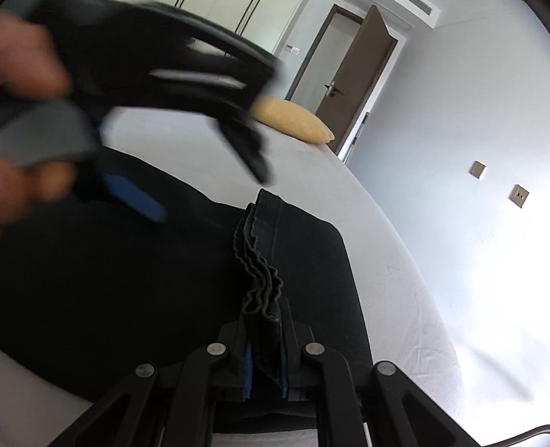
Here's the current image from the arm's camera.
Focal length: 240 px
- can see the black pants: Yes
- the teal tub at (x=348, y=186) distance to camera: Not in view
